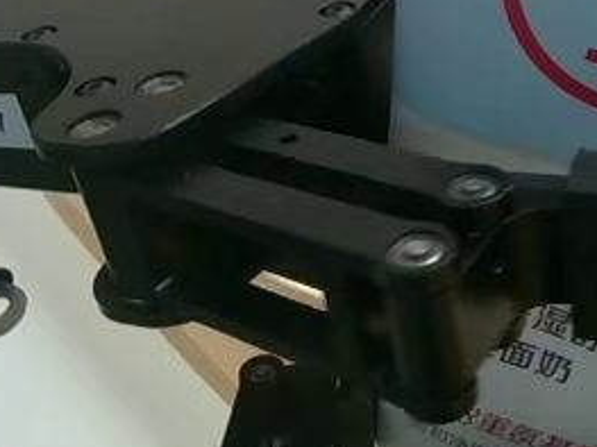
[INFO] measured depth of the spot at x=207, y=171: 99 mm
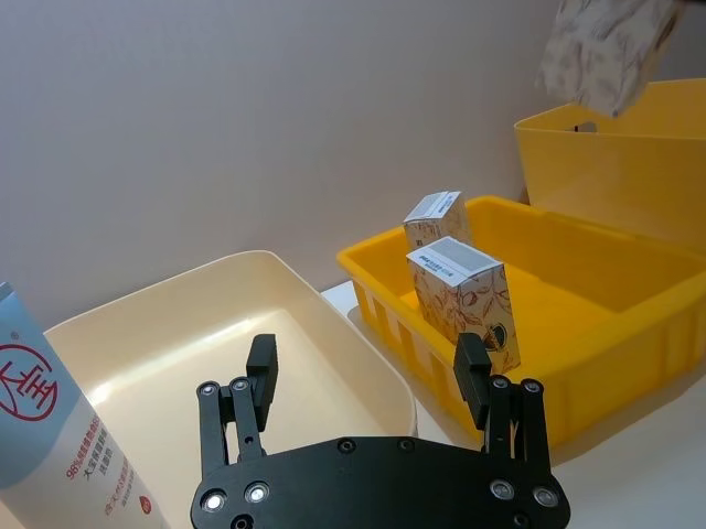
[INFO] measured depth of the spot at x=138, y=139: 400 mm
